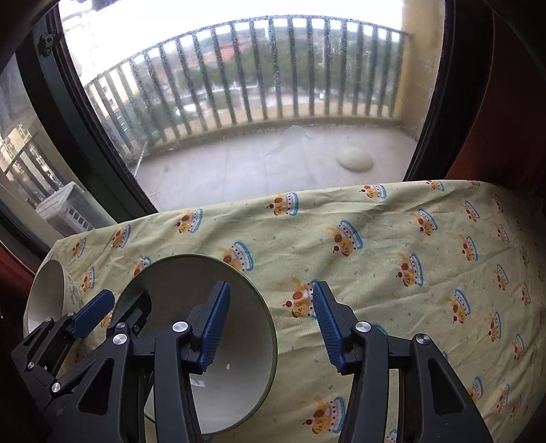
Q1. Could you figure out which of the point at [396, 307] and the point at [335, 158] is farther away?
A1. The point at [335, 158].

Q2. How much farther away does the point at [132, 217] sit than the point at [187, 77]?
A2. 5.5 inches.

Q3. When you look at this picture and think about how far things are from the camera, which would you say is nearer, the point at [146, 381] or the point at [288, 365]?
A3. The point at [146, 381].

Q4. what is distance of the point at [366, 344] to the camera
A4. 2.7 inches.

